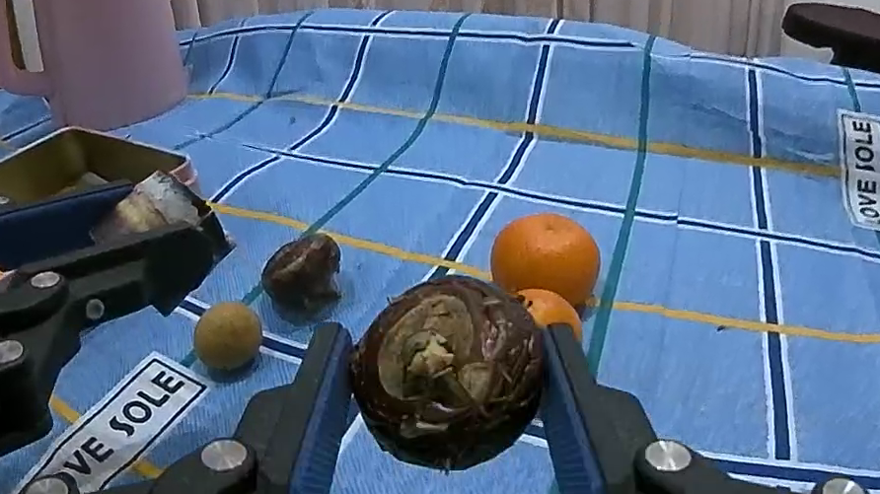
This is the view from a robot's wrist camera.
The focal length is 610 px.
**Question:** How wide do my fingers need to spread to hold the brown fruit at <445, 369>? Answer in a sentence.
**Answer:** The brown fruit at <445, 369> is approximately 1.4 inches in width.

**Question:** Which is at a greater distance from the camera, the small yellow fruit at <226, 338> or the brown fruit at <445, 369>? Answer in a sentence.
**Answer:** Between the small yellow fruit at <226, 338> and the brown fruit at <445, 369>, the one lying at greater depth is the small yellow fruit.

